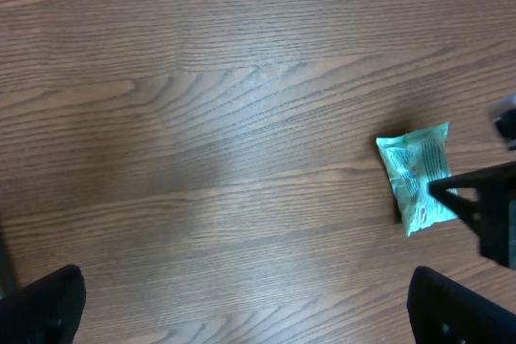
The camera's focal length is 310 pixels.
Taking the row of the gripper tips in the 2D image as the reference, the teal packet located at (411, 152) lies above it.
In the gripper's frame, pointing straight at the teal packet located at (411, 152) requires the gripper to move down.
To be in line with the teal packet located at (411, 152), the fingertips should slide 20.1 cm right.
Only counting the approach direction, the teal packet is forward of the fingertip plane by 26.9 cm.
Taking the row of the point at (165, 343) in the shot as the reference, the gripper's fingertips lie above it.
